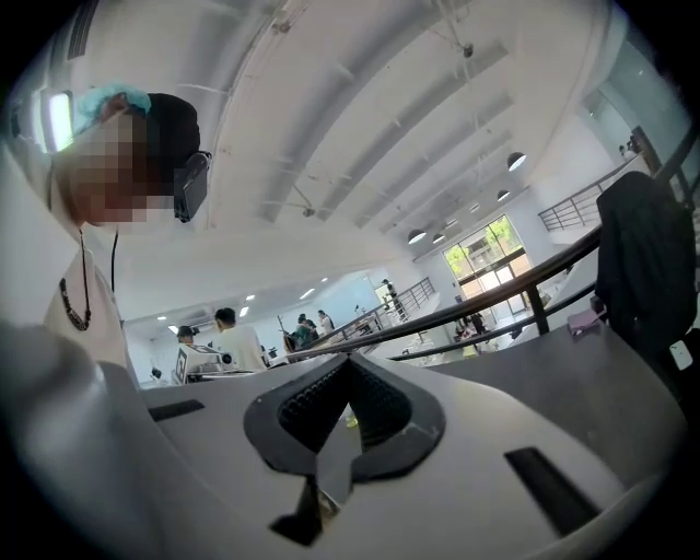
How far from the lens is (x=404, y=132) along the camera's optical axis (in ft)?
7.571

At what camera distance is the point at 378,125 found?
7.019ft

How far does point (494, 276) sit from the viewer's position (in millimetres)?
5290

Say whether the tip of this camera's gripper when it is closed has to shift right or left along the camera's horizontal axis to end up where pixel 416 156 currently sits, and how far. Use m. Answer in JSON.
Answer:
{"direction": "right", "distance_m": 1.420}

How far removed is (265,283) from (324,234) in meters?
1.913

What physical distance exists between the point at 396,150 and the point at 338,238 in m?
2.435

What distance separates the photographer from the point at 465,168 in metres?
3.726

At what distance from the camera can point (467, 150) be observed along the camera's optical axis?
308.2 centimetres

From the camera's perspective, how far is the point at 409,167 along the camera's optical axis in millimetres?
3444

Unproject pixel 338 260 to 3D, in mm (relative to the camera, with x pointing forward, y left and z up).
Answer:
(3969, 339, 294)

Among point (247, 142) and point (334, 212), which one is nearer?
point (247, 142)

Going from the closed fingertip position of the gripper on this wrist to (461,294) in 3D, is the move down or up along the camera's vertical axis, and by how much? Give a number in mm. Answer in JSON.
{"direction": "down", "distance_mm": 811}

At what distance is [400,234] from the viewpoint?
635.8 cm

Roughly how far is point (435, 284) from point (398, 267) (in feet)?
6.338

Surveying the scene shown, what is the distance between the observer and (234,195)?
2095 millimetres

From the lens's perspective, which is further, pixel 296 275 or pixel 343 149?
pixel 296 275

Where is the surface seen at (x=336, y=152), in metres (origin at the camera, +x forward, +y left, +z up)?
(2.373, 0.267, 1.973)

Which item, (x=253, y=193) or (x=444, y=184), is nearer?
(x=253, y=193)

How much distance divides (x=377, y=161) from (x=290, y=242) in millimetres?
2322

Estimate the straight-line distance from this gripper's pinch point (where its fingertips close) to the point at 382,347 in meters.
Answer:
4.035

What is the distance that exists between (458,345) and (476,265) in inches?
258.69

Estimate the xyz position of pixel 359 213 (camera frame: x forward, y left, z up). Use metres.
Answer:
(4.498, -0.186, 1.656)

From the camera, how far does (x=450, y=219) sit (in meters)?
5.512

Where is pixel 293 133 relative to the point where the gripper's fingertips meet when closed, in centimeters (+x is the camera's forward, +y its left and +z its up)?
(162.5, 76.3, 187.1)

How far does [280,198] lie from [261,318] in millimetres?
4938

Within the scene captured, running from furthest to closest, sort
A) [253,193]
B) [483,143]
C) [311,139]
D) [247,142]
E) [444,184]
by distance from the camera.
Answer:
[444,184]
[483,143]
[253,193]
[311,139]
[247,142]

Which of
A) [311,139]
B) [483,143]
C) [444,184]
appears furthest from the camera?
[444,184]
